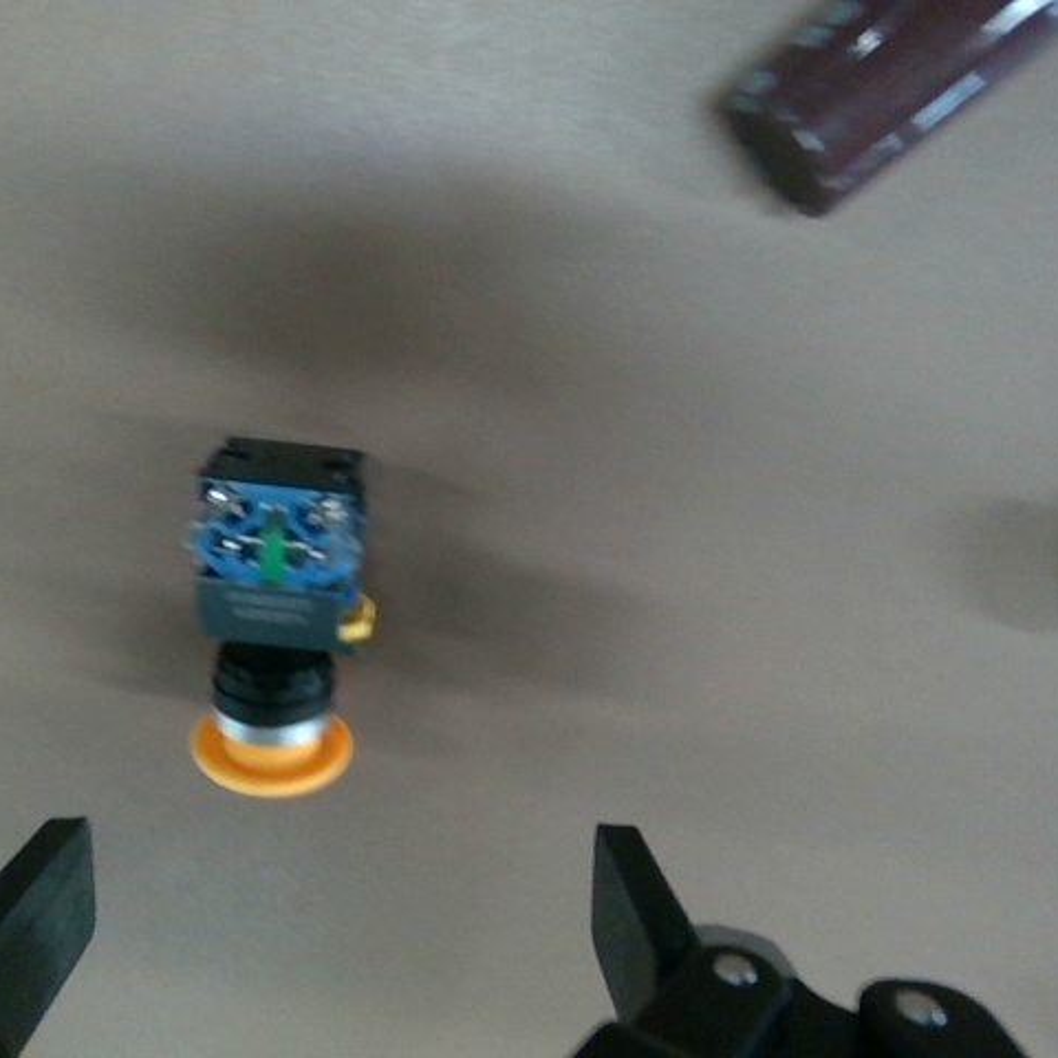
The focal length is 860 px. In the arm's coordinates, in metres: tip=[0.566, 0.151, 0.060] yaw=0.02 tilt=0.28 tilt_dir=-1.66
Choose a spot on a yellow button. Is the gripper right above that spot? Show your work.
Yellow button: at (272, 640)
Where the gripper would land: (370, 664)
Offset right in the picture ≈ -0.019 m
Offset up in the picture ≈ 0.023 m
Picture right, in the arm's axes = (cos(yaw), sin(yaw)) = (cos(0.02), sin(0.02)) = (1.000, 0.020)
Picture up, in the arm's axes = (-sin(yaw), cos(yaw)) = (-0.020, 1.000)
Move = offset right · picture right + offset up · picture up = -0.019 · (1.000, 0.020) + 0.023 · (-0.020, 1.000) = (-0.019, 0.023) m
Target = tip + move = (0.566, 0.151) + (-0.019, 0.023) = (0.547, 0.174) m
Distance to move = √((-0.019)² + 0.023²) = 0.030 m
Lined up (within 0.02 m)? 0.030 ≥ 0.02, so no
